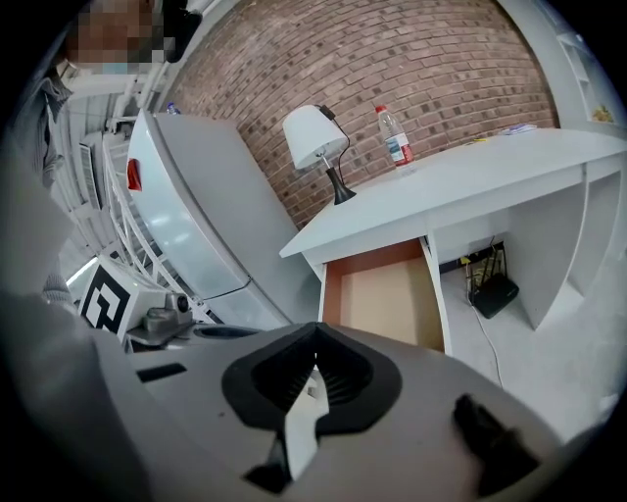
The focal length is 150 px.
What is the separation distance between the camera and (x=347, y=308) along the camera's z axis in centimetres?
44.6

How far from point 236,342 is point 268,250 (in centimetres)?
62.7

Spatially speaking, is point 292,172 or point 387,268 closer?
point 387,268

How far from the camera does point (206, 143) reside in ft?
1.618

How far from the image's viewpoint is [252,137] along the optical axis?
768 millimetres

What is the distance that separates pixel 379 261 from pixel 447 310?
648mm

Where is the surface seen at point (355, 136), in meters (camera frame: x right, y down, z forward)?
(0.199, -0.582, 0.647)

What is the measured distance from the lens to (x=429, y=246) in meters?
0.278

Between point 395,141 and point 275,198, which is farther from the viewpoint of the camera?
point 275,198

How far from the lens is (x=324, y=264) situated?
46.6cm

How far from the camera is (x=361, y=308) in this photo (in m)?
0.417

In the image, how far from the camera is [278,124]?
27.36 inches

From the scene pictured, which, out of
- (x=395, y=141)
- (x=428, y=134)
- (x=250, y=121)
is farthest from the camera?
(x=250, y=121)

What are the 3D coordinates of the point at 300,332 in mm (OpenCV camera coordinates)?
(-11, 57, 92)

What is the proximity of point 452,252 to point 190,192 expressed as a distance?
131.9cm

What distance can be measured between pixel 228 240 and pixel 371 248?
0.479 metres

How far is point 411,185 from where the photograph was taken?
300 mm

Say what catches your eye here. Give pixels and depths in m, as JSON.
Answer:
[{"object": "drawer", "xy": [382, 290], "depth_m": 0.407}]
